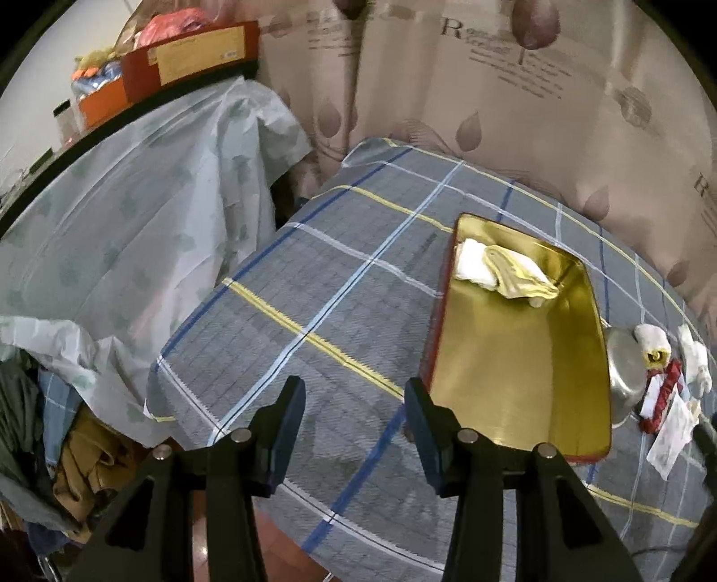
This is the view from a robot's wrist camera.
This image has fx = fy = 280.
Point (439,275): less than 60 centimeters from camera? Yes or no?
yes
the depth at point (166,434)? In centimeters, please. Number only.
54.0
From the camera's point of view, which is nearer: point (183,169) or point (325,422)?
point (325,422)
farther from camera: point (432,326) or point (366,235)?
point (366,235)
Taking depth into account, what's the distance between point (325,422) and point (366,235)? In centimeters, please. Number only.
21.5
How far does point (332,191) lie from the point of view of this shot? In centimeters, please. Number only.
37.6
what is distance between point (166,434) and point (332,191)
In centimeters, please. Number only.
69.8
